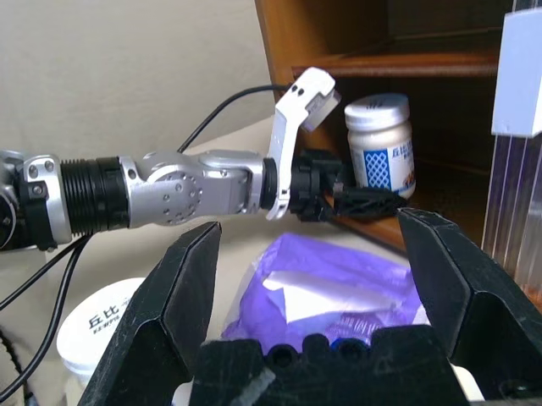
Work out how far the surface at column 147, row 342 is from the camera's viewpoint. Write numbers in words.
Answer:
sixty-five millimetres
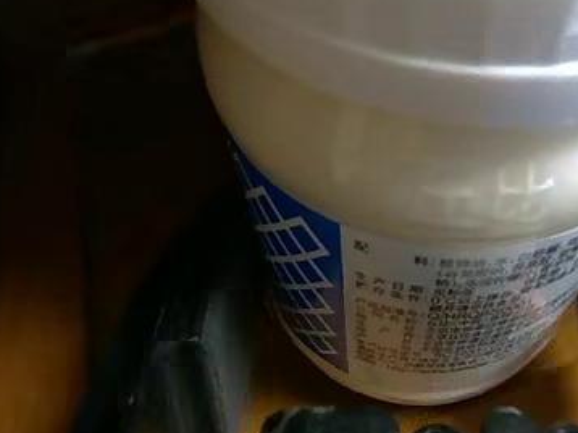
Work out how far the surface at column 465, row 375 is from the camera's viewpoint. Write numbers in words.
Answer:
ninety-one millimetres
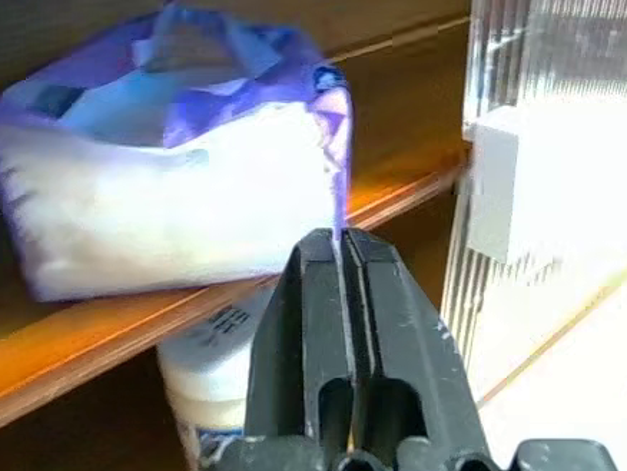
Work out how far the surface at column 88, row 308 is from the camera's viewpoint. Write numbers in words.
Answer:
one hundred sixty-six millimetres
